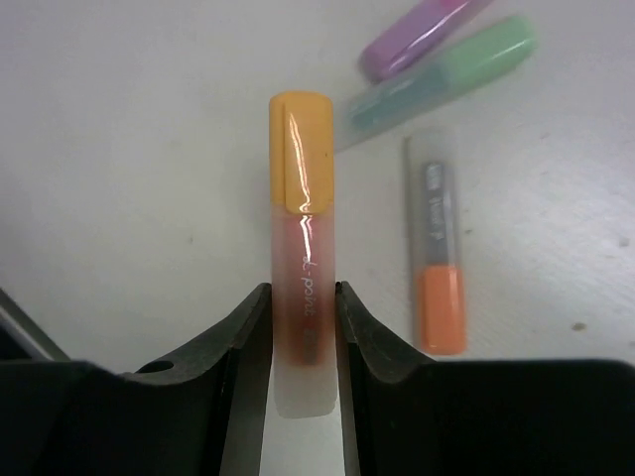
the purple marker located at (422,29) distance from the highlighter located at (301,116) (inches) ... 4.5
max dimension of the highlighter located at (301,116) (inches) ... 4.4
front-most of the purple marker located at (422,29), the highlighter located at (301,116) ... highlighter
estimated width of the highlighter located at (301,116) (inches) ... 0.8
